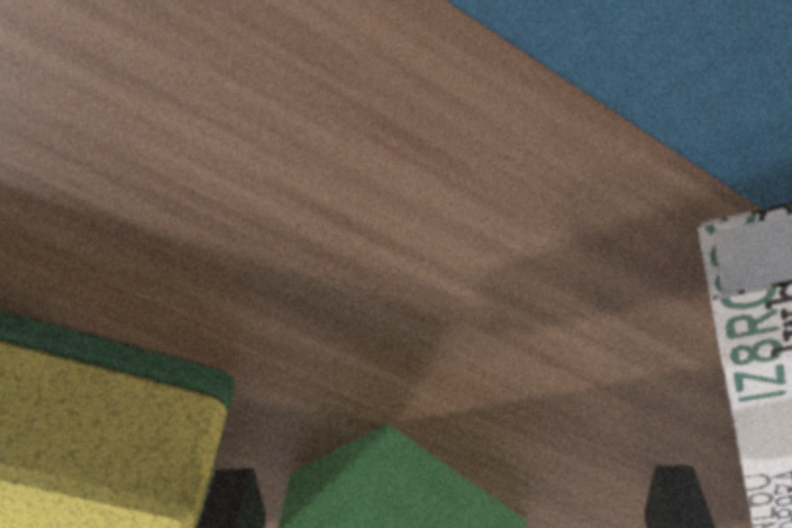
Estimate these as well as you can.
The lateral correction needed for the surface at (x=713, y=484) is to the right.
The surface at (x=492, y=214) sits 0.046m from the gripper's fingertips.
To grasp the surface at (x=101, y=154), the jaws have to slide left.
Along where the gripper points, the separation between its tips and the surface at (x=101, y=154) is 0.025m.
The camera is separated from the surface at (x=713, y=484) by 0.181m.
